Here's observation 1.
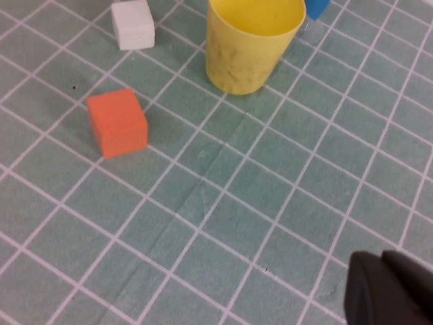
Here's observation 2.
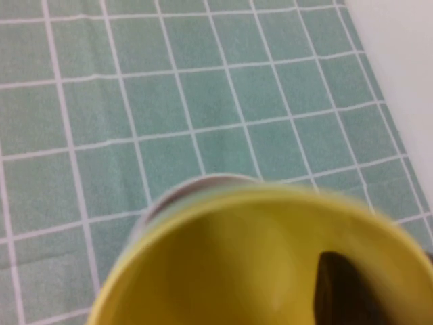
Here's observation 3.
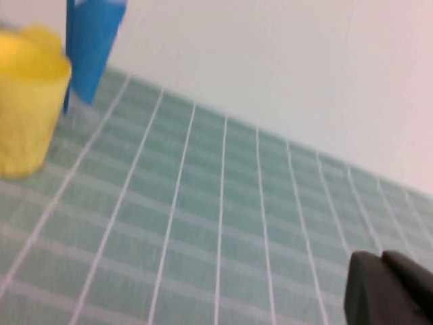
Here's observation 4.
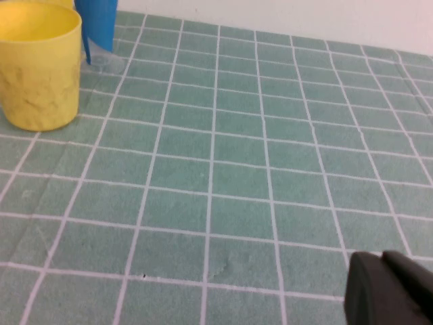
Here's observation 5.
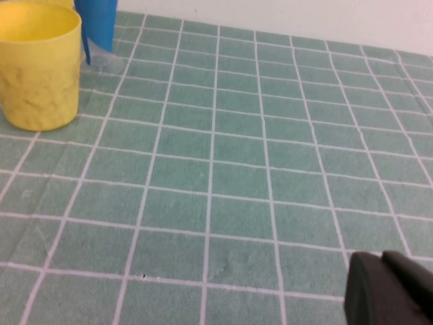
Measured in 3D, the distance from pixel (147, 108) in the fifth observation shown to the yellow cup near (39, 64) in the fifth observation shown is 12.0 centimeters.
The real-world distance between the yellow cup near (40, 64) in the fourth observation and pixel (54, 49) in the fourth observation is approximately 1.6 centimeters.
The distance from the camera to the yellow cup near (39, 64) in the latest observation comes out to 30.1 centimeters.
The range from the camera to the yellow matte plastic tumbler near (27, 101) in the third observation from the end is 30.9 centimeters.
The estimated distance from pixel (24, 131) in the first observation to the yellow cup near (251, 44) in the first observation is 19.4 centimeters.
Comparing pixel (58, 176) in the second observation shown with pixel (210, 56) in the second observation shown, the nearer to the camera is pixel (58, 176) in the second observation shown.
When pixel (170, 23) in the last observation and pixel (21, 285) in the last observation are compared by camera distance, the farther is pixel (170, 23) in the last observation.
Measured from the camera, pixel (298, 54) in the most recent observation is 54.5 centimeters away.
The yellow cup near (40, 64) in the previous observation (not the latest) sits 30.1 centimeters from the camera.
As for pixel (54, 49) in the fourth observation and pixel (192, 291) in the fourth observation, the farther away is pixel (54, 49) in the fourth observation.
